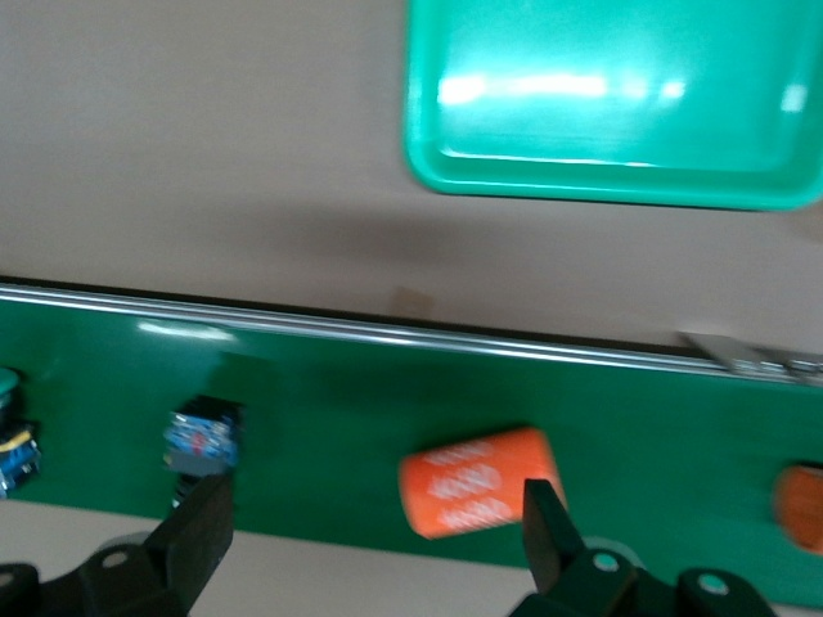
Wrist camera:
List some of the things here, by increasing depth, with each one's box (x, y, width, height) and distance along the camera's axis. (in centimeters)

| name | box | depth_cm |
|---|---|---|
| orange round object | [400, 428, 165, 111] | 27.6 |
| green plastic tray | [405, 0, 418, 210] | 29.9 |

